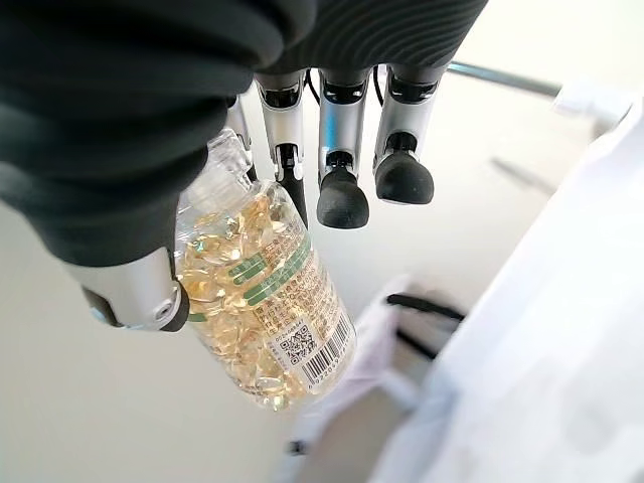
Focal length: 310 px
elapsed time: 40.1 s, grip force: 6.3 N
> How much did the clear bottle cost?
The photo doesn't show what the bottle cost, so I can't tell.
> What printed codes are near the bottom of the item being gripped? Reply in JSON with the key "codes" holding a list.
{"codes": ["QR code", "barcode"]}
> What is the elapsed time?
40.1 s
> What distance is the surface at (237, 317) from the camera at? Tell me briefly.
It's about 9.8 cm away.
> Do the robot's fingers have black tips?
Yes, they do.
